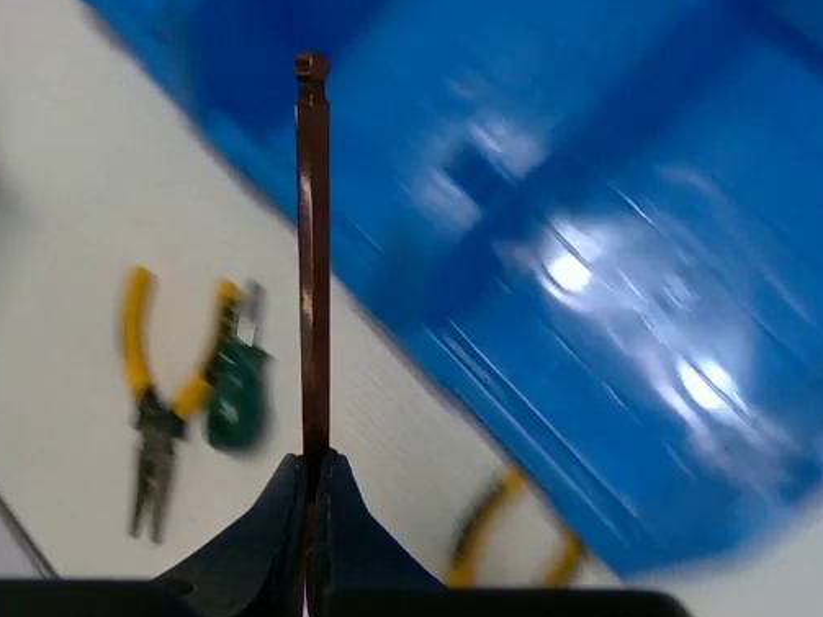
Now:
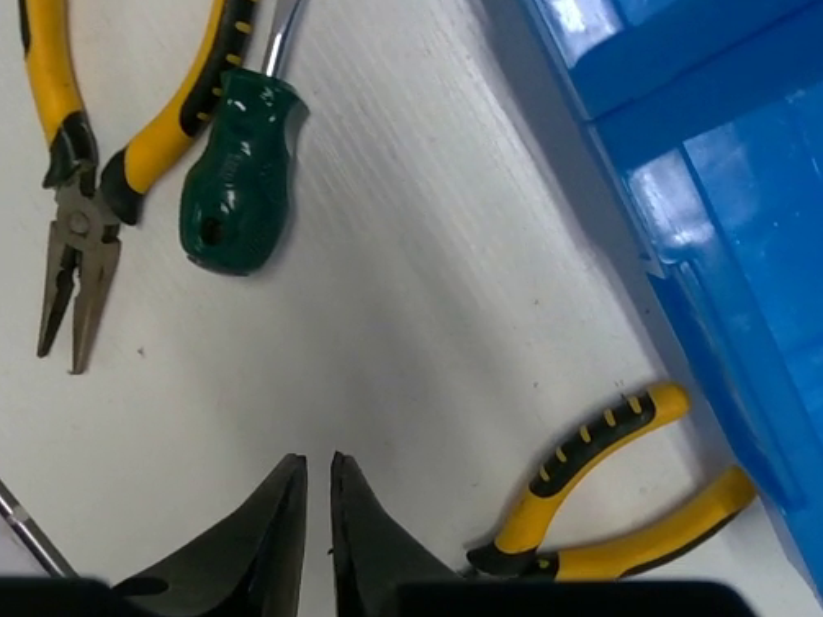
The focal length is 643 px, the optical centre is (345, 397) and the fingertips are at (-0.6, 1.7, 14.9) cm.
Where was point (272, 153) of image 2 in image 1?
[249, 381]
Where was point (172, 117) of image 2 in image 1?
[198, 374]
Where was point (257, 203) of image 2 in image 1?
[242, 408]
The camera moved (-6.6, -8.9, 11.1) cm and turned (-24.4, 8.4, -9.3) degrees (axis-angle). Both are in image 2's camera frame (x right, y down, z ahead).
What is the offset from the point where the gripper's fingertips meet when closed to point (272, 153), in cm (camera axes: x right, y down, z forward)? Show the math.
In image 1: (249, 381)
Lens distortion: small
Corrected for the turn = (249, 381) rotated by (24.4, -8.4, 9.3) degrees = (160, 53)
Disparity in x = 160 - 272 = -112 px
Pixels from centre = 160 - 345 = -185 px
Depth = (focal length * move right - pixels from centre * move ahead) / disparity = (643 * (-6.6) - (-185) * 11.1) / (-112) = (-4243.8 - (-2053.5)) / (-112) = -2190.3 / (-112) = 19.6 cm
Right of the camera = (x - centre x) * depth / focal length = (272 - 345) * 19.6 / 643 = -2.2 cm
Down from the camera = (y - centre y) * depth / focal length = (153 - 397) * 19.6 / 643 = -7.4 cm
From the fingertips = (right, down, depth) - fingertips = (-2.2, -7.4, 19.6) - (-0.6, 1.7, 14.9) = (-1.6, -9.1, 4.7) cm
Would closing now pinch that exact spot? no
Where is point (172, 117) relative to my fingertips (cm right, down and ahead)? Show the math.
In image 1: (198, 374)
Lens distortion: small
Corrected for the turn = (198, 374) rotated by (24.4, -8.4, 9.3) degrees = (99, 31)
Disparity in y = 31 - 117 = -86 px
Pixels from centre = 31 - 397 = -366 px
Depth = (focal length * move down - pixels from centre * move ahead) / disparity = (643 * (-8.9) - (-366) * 11.1) / (-86) = (-5722.7 - (-4062.6)) / (-86) = -1660.1 / (-86) = 19.3 cm
Right of the camera = (x - centre x) * depth / focal length = (172 - 345) * 19.3 / 643 = -5.2 cm
Down from the camera = (y - centre y) * depth / focal length = (117 - 397) * 19.3 / 643 = -8.4 cm
From the fingertips = (right, down, depth) - fingertips = (-5.2, -8.4, 19.3) - (-0.6, 1.7, 14.9) = (-4.6, -10.1, 4.4) cm
Would closing now pinch that exact spot? no
